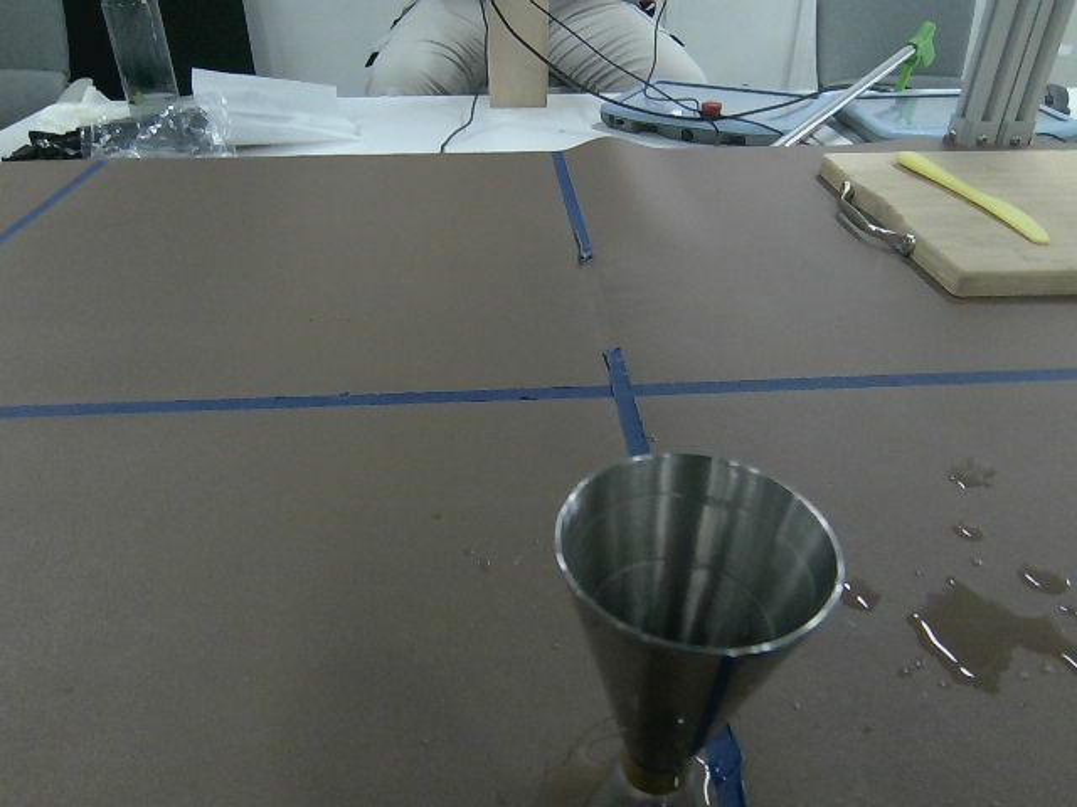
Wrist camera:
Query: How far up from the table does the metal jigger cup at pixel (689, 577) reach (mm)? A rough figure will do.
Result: around 116 millimetres
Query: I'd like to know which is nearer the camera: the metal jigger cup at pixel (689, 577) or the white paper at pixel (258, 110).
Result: the metal jigger cup
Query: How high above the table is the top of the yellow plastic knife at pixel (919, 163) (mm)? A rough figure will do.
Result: around 24 millimetres
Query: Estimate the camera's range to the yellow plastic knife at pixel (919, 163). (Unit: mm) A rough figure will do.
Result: around 602 millimetres
